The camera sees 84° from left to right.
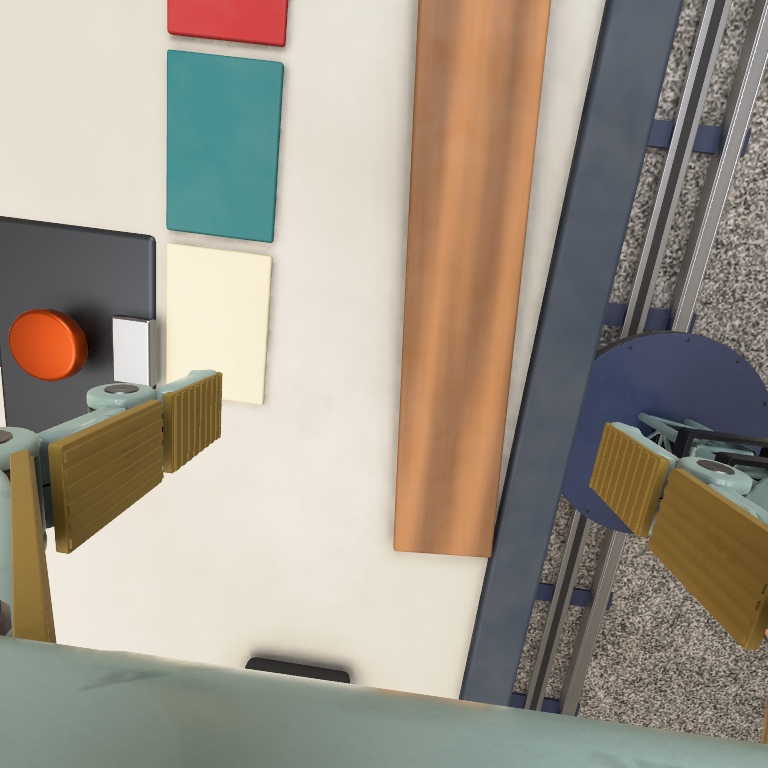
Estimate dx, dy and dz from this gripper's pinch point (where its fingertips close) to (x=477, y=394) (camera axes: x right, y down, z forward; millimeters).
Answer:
(66, -12, 150)

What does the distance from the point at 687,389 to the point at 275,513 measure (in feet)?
3.109

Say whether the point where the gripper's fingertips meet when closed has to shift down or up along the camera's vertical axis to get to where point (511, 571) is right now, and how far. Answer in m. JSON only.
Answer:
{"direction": "down", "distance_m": 0.154}

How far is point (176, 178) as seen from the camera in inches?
13.30

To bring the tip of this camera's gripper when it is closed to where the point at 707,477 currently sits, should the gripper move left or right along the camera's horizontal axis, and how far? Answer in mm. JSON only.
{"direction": "right", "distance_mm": 97}

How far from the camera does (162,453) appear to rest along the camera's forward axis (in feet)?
0.536

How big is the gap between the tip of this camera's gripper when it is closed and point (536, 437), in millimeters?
204

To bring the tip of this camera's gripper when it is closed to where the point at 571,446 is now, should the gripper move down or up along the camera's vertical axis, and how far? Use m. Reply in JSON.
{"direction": "down", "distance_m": 0.033}

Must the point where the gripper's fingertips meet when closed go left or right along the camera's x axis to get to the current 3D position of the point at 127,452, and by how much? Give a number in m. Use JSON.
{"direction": "left", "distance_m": 0.092}

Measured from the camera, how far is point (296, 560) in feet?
1.369

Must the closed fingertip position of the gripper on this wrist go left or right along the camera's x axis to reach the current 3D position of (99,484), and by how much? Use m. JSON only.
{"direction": "left", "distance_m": 0.094}

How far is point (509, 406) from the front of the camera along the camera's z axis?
0.368 metres

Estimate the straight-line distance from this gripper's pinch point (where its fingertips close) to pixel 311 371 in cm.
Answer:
19.2

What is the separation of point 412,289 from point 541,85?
0.165 metres

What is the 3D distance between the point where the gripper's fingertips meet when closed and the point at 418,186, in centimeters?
20.6

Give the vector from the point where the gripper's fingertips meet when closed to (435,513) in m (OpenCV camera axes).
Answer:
(0.035, 0.094, 0.177)

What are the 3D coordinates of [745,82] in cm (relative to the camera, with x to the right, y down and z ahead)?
(84.3, -70.3, 98.4)

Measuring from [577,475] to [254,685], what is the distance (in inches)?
43.09

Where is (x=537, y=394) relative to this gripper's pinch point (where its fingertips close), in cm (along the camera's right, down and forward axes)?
(11.8, -1.2, 15.5)

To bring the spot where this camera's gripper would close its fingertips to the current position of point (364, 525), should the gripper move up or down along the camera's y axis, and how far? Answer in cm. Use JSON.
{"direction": "down", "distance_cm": 11.4}
